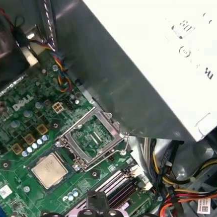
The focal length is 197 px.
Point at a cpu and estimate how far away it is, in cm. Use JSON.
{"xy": [48, 170], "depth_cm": 23.1}
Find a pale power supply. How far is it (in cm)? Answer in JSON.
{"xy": [164, 59], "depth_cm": 10.3}
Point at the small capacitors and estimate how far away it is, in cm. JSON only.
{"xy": [34, 145], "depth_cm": 22.8}
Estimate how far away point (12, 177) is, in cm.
23.3
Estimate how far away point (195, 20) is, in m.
0.105
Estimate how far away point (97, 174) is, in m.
0.239
